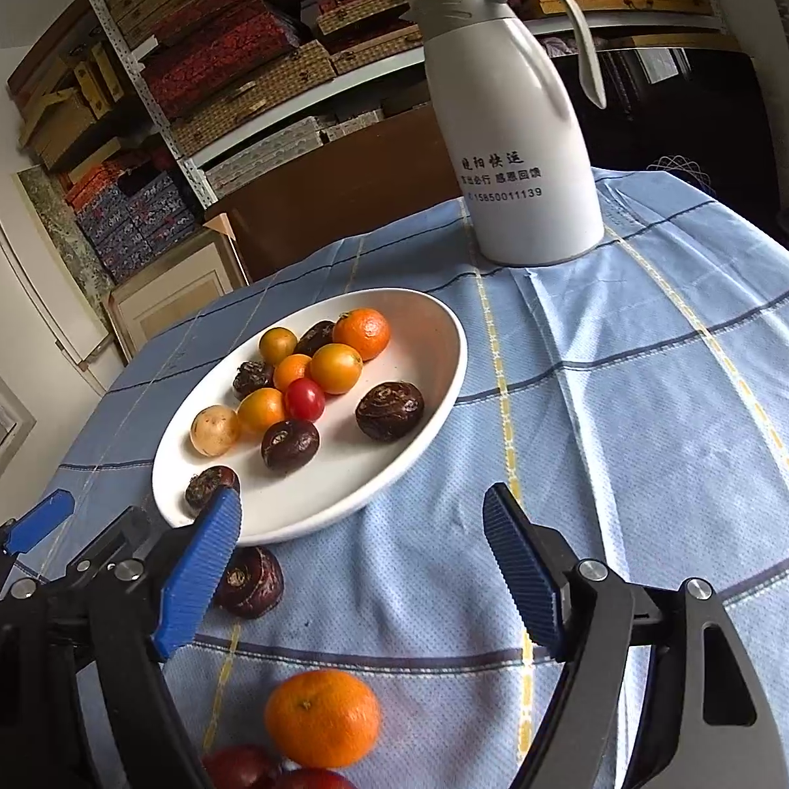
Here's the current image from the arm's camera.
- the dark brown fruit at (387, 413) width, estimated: 4.2 cm
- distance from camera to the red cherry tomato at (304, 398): 28.1 cm
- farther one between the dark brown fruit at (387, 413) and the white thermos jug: The white thermos jug
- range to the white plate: 24.5 cm
